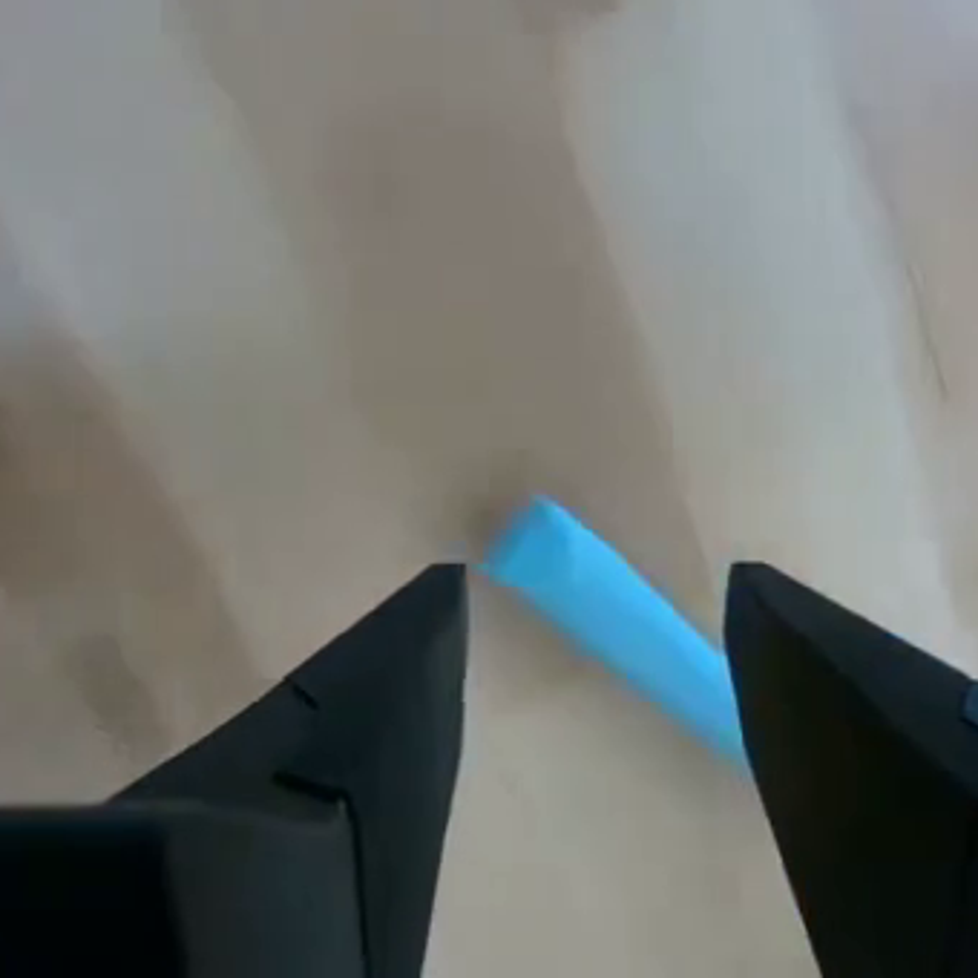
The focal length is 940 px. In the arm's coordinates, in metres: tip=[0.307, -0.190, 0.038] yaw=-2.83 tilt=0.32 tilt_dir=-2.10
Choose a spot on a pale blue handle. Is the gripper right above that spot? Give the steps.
Pale blue handle: at (550, 559)
Going straight down, the gripper lands at: (534, 533)
Gap right in the picture ≈ 0.003 m
Gap up in the picture ≈ -0.004 m
Picture right, in the arm's axes = (cos(yaw), sin(yaw)) = (cos(-2.83), sin(-2.83)) = (-0.952, -0.307)
Picture up, in the arm's axes = (-sin(yaw), cos(yaw)) = (0.307, -0.952)
Move = gap right × picture right + gap up × picture up = 0.003 × (-0.952, -0.307) + (-0.004) × (0.307, -0.952) = (-0.004, 0.003) m
New position = tip + move = (0.307, -0.190) + (-0.004, 0.003) = (0.303, -0.187) m
Distance to move = √((-0.004)² + 0.003²) = 0.005 m
Lined up (within 0.02 m)? 0.005 < 0.02, so yes
